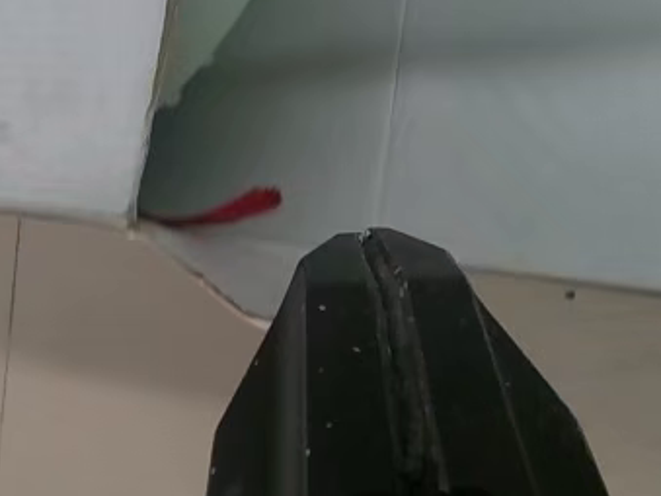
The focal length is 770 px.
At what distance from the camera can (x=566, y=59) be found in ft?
0.511

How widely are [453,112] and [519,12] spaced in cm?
2.5

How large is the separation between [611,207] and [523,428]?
0.097m

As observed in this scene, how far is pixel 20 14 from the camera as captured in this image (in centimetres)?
11.0

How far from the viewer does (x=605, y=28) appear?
153mm

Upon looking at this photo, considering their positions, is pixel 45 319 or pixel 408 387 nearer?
pixel 408 387

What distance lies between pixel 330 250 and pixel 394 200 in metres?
0.073

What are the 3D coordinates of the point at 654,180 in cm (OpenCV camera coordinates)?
(6.2, -1.3, 14.7)

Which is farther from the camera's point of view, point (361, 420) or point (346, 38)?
point (346, 38)

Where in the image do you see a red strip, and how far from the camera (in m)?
[213,213], 0.188 m

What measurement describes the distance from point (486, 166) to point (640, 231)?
0.033m

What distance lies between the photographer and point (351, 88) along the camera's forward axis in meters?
0.175

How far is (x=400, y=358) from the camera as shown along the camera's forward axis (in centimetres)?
7.0

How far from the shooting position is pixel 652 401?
5.67 inches

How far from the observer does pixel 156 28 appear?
0.100 m

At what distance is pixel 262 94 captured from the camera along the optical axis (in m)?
0.185

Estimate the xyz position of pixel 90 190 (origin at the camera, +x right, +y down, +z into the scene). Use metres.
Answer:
(-0.032, -0.008, 0.102)

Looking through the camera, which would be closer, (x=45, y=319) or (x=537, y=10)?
(x=537, y=10)
